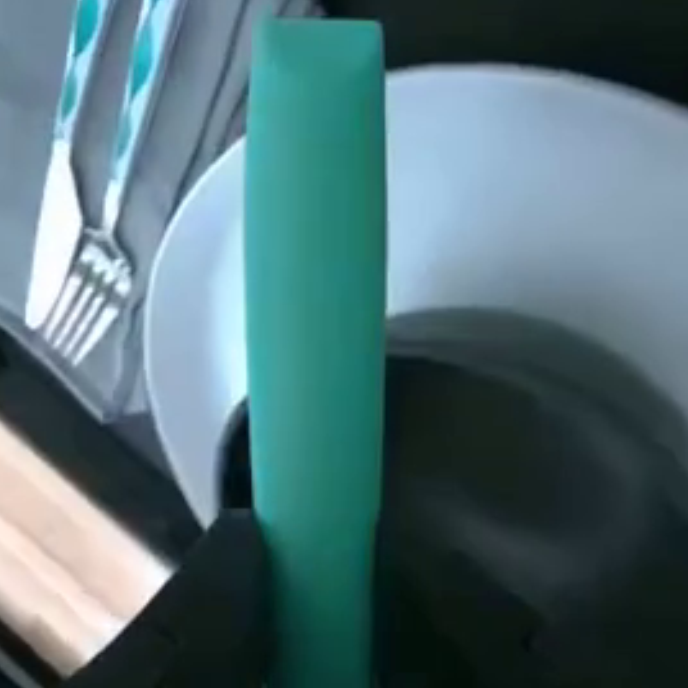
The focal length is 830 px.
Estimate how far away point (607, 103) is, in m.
0.196
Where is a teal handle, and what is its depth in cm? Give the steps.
Pixel: (319, 373)
Edges: (250, 437), (381, 437)
Apparent size = 381 − 250 = 131 px
Actual size ≈ 1.4 cm
Depth = focal length × actual size ÷ apparent size = 830 × 1.4 ÷ 131 = 8.9 cm
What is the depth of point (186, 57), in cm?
25.6
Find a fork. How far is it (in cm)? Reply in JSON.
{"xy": [83, 293], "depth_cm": 35.3}
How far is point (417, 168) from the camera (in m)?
0.247
